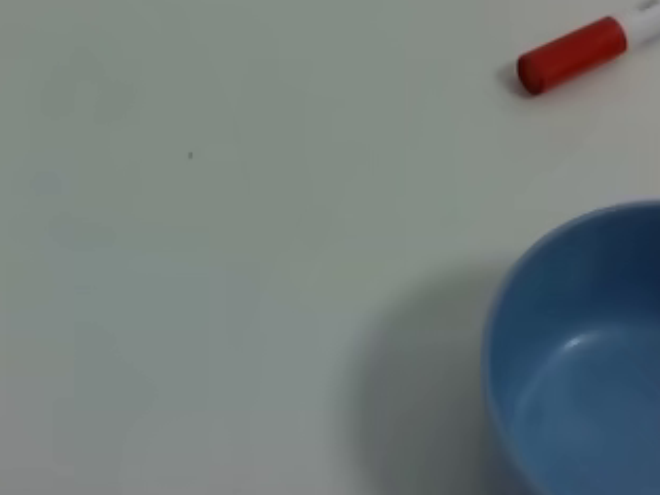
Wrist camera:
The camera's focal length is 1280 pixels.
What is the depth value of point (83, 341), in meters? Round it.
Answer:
Maybe 0.43 meters.
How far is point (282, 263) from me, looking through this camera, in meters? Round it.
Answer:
It's 0.45 meters away.
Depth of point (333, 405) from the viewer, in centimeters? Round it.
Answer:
Maybe 42 centimeters.
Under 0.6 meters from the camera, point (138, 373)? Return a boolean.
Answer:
True
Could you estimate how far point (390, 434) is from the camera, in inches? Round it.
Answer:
The camera is 16 inches from point (390, 434).
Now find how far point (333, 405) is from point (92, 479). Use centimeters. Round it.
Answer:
8 centimeters
